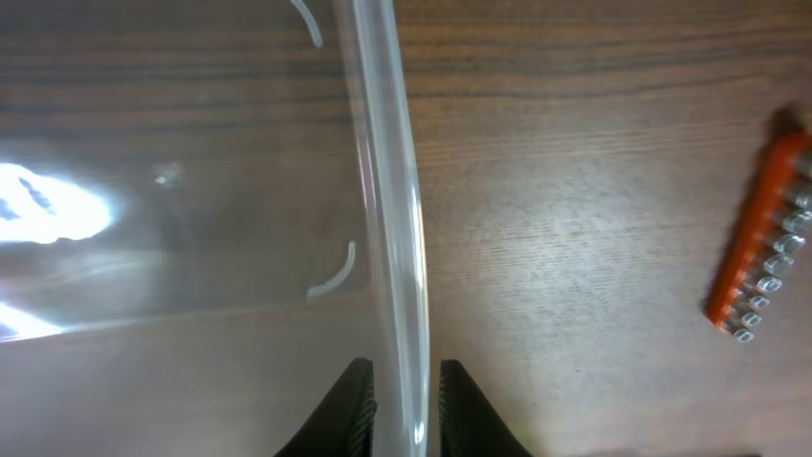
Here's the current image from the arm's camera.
Q: Would a gripper entering from the left border of the photo reach the orange strip sooner than one entering from the right border? Answer in JSON.
A: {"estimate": "no"}
Q: Suppose a half-photo thumbnail must include the orange strip. Which half, left or right, should it show? Answer in JSON.
A: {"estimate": "right"}
Q: Which half of a non-mirrored copy of this photo contains the part of the container near [212, 271], right or left? Answer in JSON.
A: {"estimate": "left"}
